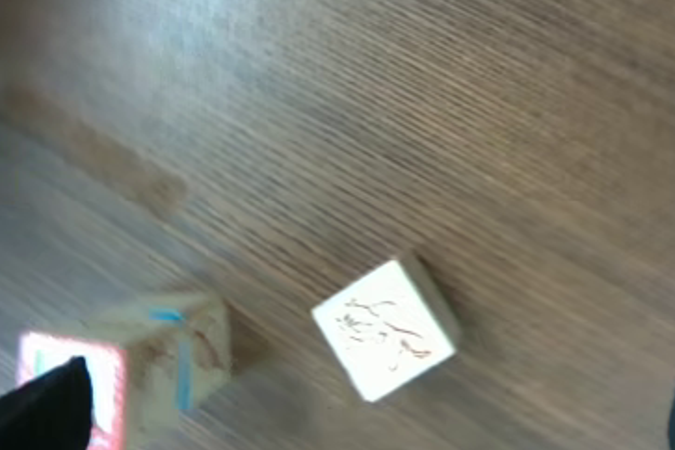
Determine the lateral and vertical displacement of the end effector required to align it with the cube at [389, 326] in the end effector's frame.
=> 0.002 metres right / 0.036 metres down
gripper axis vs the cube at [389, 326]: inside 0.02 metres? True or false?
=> false
